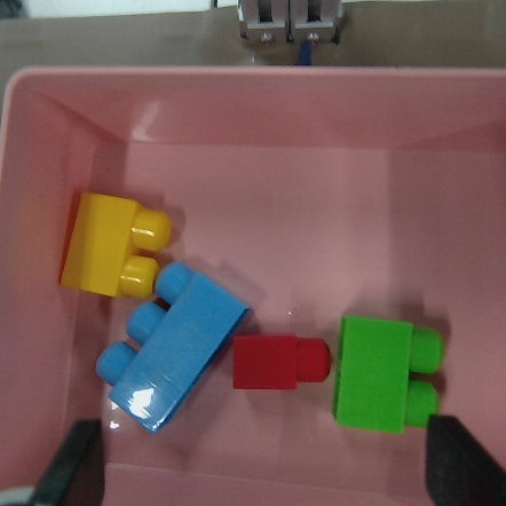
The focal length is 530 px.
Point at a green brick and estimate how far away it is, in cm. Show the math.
Pixel: (378, 355)
Edge pixels: (383, 431), (393, 320)
Apparent size = √((393 − 383)² + (431 − 320)²) = 111 px
Actual size ≈ 6.3 cm
Depth = focal length × actual size ÷ apparent size = 530 × 6.3 ÷ 111 = 30.1 cm
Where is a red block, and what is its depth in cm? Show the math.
Pixel: (267, 361)
Edge pixels: (234, 362), (330, 362)
Apparent size = 330 − 234 = 96 px
Actual size ≈ 5.8 cm
Depth = focal length × actual size ÷ apparent size = 530 × 5.8 ÷ 96 = 32.0 cm
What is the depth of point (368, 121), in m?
0.317
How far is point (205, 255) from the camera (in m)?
0.364
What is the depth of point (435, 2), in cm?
36.8
